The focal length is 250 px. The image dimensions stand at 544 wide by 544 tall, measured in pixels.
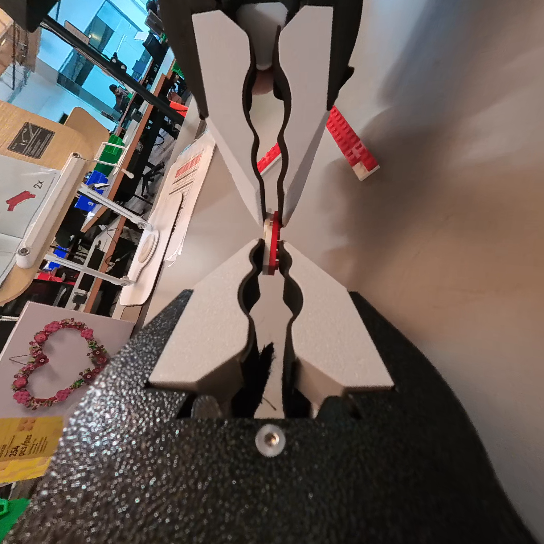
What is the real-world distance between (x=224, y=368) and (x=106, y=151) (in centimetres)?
226.2

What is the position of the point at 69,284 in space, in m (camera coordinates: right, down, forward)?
(-2.386, 0.137, 2.880)

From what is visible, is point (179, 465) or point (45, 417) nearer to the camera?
point (179, 465)

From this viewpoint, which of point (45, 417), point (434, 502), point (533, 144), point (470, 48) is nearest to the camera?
point (434, 502)

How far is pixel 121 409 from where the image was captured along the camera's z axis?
58mm

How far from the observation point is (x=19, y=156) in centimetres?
38.1

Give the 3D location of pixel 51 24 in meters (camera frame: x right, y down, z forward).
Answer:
(-0.474, -0.532, 0.514)

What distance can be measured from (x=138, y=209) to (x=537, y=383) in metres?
5.053

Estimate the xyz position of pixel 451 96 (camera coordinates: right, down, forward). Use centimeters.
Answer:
(11.9, -11.7, 16.5)

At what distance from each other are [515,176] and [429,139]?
59mm

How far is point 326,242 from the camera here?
19.6 centimetres

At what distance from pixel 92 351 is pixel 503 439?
45.7 centimetres

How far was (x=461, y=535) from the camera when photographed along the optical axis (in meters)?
0.040

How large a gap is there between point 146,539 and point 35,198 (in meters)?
0.491

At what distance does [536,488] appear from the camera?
0.092 m

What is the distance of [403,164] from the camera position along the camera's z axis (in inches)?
6.78

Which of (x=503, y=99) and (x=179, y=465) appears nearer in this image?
(x=179, y=465)

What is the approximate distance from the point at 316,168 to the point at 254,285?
0.566ft

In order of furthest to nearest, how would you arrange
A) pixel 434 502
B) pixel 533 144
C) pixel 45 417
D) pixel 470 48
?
1. pixel 45 417
2. pixel 470 48
3. pixel 533 144
4. pixel 434 502

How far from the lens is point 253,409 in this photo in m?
0.187

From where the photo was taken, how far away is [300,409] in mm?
164

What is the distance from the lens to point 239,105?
0.398 feet

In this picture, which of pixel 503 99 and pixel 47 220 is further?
pixel 47 220
